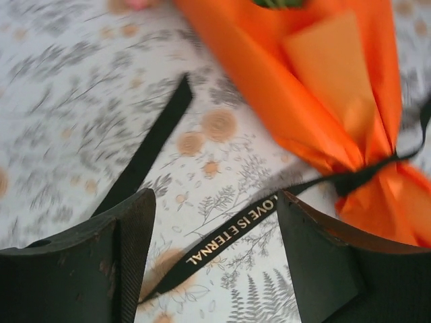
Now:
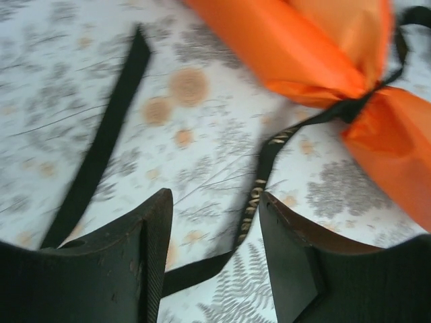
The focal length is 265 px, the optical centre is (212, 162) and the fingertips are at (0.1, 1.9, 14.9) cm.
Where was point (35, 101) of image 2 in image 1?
[90, 128]
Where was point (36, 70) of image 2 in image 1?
[95, 103]
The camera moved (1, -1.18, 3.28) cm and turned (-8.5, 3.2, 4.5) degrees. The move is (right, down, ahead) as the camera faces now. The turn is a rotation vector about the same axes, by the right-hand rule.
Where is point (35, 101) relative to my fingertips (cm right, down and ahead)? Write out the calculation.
Same point in image 1: (90, 128)
Lens distortion: small
Without the rotation = (90, 128) rotated by (8.5, -3.2, -4.5) degrees = (64, 96)
Disparity in x = 64 - 35 = 29 px
Pixels from centre = 64 - 212 = -148 px
Depth = (focal length × move right - pixels from centre × move ahead) / disparity = (265 × 1 - (-148) × 3.28) / 29 = (265 - (-485.44)) / 29 = 750.44 / 29 = 25.9 cm
Right of the camera ≈ -17.6 cm
Down from the camera ≈ -6.0 cm
Offset = (right, down, depth) - fingertips = (-17.6, -6.0, 25.9) - (0.1, 1.9, 14.9) = (-17.7, -7.9, 11.0) cm
Between the fingers? no
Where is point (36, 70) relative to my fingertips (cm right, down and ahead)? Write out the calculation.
Same point in image 1: (95, 103)
Lens distortion: small
Without the rotation = (95, 103) rotated by (8.5, -3.2, -4.5) degrees = (65, 69)
Disparity in x = 65 - 36 = 29 px
Pixels from centre = 65 - 212 = -147 px
Depth = (focal length × move right - pixels from centre × move ahead) / disparity = (265 × 1 - (-147) × 3.28) / 29 = (265 - (-482.16)) / 29 = 747.16 / 29 = 25.8 cm
Right of the camera ≈ -17.4 cm
Down from the camera ≈ -9.1 cm
Offset = (right, down, depth) - fingertips = (-17.4, -9.1, 25.8) - (0.1, 1.9, 14.9) = (-17.5, -11.0, 10.9) cm
Between the fingers? no
